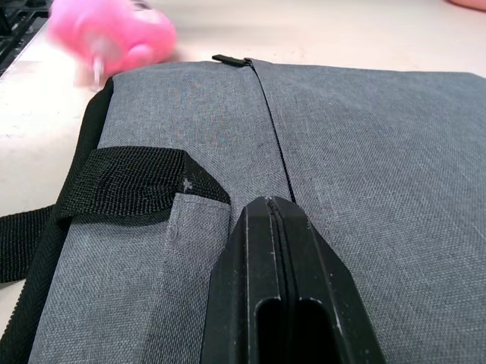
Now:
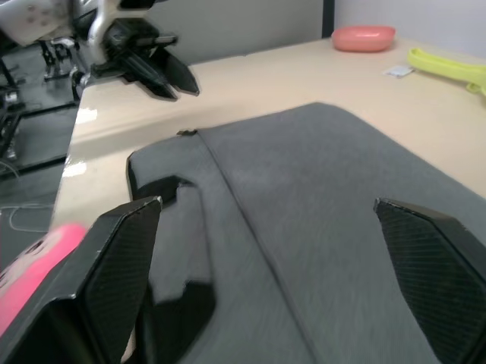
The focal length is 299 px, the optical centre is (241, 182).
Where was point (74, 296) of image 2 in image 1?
on the gripper
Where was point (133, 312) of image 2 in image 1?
on the gripper
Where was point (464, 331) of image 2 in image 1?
on the gripper
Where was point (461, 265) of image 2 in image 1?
on the gripper
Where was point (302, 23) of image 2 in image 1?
out of view
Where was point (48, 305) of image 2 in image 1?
on the gripper
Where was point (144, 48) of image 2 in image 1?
out of view
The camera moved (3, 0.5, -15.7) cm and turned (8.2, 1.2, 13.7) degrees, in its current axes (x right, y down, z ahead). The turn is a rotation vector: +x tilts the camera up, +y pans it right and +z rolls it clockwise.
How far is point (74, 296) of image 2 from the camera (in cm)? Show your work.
Same point in image 1: it moves with the camera, so can't triangulate
Depth by eye ≈ 5.5 cm
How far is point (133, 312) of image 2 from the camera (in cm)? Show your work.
Same point in image 1: it moves with the camera, so can't triangulate
Depth by eye ≈ 7.6 cm
